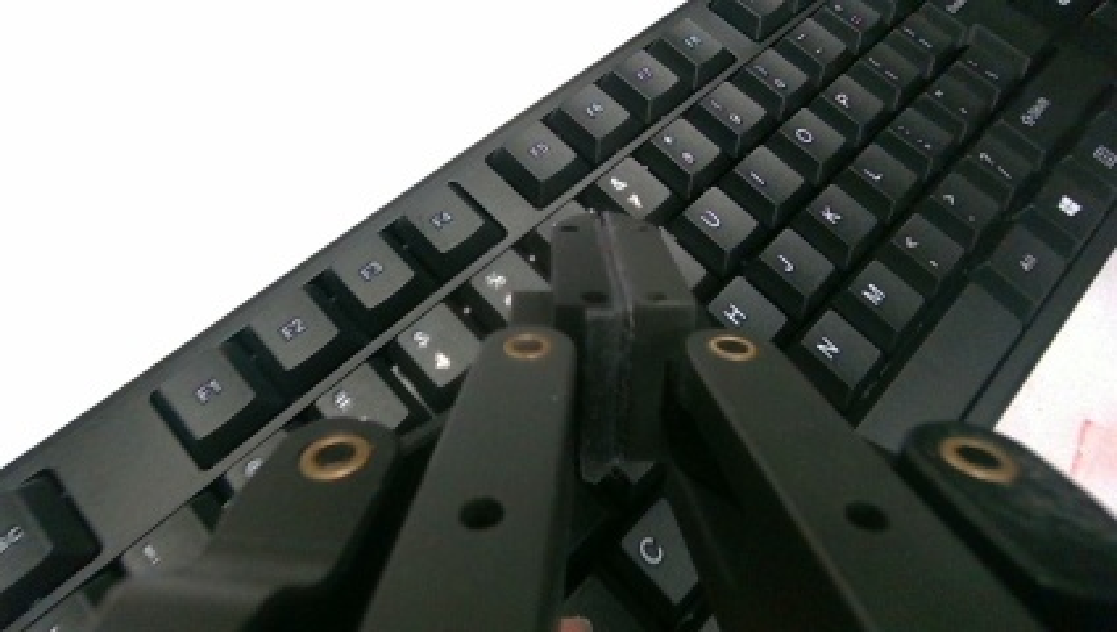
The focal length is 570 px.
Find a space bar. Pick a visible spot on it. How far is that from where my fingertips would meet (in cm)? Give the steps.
Where the fingertips would meet: at (584, 291), depth ~ 10.8 cm
Space bar: at (936, 385), depth ~ 12.1 cm
Ahead = object depth - fingertip depth = 12.1 - 10.8 = 1.3 cm
Right of the fingertips ~ 7.6 cm
Down from the fingertips ~ 1.9 cm
Distance = sqrt(ahead**2 + right**2 + down**2) = sqrt(1.3**2 + 7.6**2 + 1.9**2) = 7.9 cm
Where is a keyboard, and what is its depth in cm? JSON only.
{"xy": [860, 148], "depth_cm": 14.7}
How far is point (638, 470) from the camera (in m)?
0.106
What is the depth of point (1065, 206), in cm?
14.3
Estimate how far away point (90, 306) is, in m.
0.131
